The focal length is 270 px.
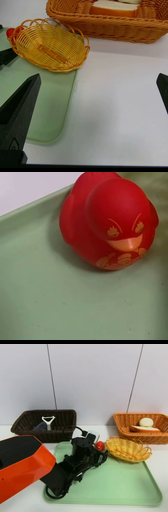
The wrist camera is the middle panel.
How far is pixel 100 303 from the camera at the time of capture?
12.6cm

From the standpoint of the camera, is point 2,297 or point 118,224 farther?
point 2,297

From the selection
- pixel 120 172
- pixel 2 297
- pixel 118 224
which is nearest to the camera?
pixel 118 224

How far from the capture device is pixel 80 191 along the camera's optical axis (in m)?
0.12

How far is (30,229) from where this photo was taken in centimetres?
14.5

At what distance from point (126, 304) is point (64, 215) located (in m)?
0.05

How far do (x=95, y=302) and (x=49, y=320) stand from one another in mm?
22

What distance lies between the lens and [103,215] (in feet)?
0.33

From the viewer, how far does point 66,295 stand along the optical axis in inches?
5.04

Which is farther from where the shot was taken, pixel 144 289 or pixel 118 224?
pixel 144 289

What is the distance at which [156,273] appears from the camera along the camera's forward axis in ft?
0.44

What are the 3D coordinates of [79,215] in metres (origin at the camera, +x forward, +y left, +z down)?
(0.114, 0.002, -0.017)

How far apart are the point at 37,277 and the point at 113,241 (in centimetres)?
4.6

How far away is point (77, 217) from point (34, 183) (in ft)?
0.21

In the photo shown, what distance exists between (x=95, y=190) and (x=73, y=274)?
0.150ft

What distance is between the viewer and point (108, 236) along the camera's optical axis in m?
0.10

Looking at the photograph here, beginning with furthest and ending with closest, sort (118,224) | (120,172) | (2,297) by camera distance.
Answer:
(120,172) > (2,297) > (118,224)

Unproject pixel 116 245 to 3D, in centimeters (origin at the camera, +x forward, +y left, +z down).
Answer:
(10.6, -1.3, -0.4)

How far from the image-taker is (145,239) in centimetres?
11.1

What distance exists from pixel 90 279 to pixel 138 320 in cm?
2.8

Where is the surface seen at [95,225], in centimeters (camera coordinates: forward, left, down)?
(10.5, -0.4, -1.2)

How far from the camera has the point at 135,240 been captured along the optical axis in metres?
0.11
